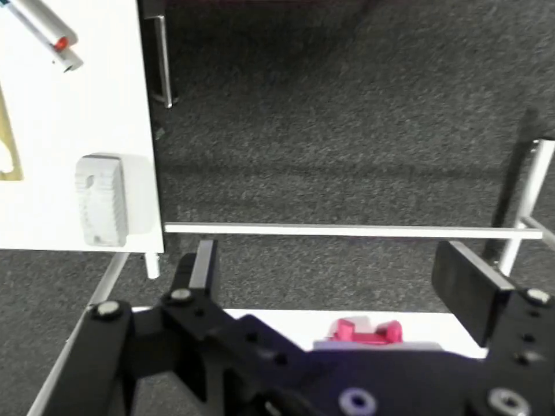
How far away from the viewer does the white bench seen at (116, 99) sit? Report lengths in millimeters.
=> 513 millimeters
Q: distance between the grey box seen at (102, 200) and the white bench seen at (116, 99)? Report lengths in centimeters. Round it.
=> 14 centimeters
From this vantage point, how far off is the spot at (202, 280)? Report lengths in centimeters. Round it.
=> 12 centimeters
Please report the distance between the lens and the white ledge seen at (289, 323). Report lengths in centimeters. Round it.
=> 80 centimeters
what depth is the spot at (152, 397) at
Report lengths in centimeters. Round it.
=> 192 centimeters
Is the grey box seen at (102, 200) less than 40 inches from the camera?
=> Yes
